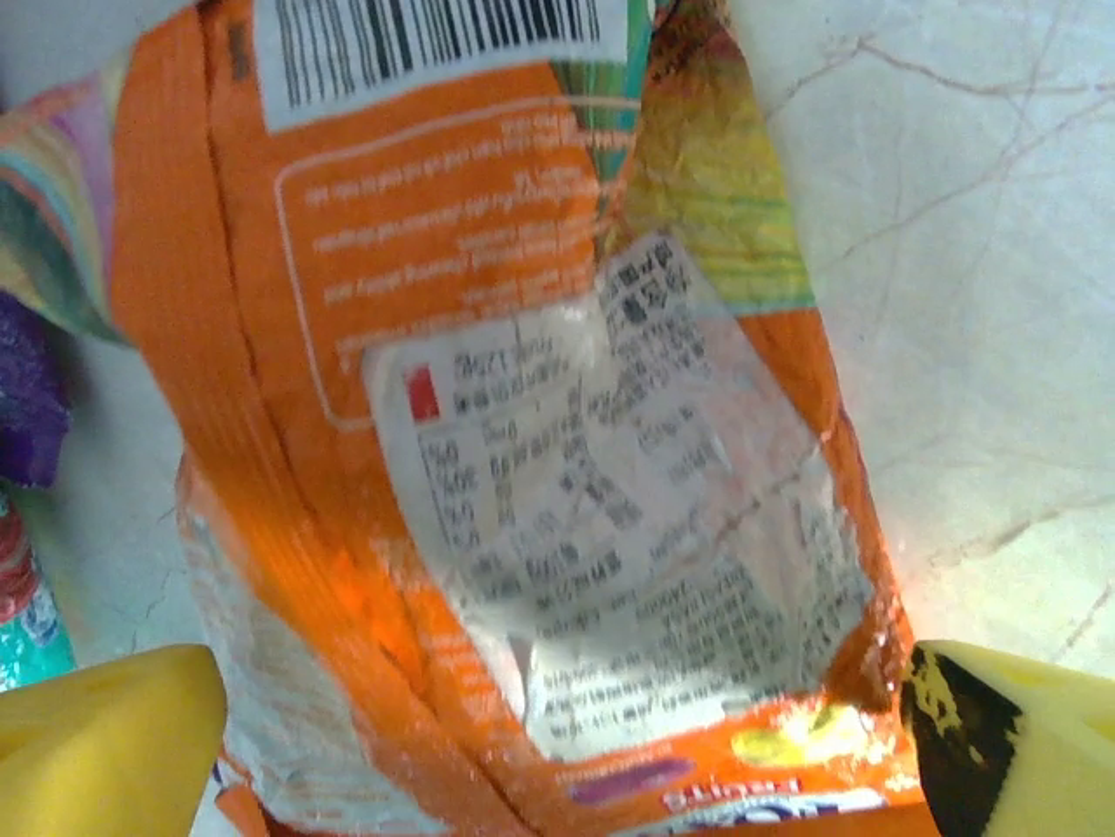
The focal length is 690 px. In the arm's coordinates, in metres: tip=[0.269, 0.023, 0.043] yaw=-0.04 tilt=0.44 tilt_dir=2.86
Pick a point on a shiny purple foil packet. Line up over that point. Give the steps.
Shiny purple foil packet: at (32, 401)
Where the gripper would land: (560, 679)
Offset right in the picture ≈ -0.152 m
Offset up in the picture ≈ 0.013 m
Picture right, in the arm's axes = (cos(yaw), sin(yaw)) = (cos(-0.04), sin(-0.04)) = (0.999, -0.040)
Picture up, in the arm's axes = (-sin(yaw), cos(yaw)) = (0.040, 0.999)
Move = offset right × picture right + offset up × picture up = -0.152 × (0.999, -0.040) + 0.013 × (0.040, 0.999) = (-0.151, 0.019) m
Goal = tip + move = (0.269, 0.023) + (-0.151, 0.019) = (0.118, 0.042) m
Length of the move = √((-0.151)² + 0.019²) = 0.152 m
Lined up before the move (within 0.02 m)? 0.152 ≥ 0.02, so no
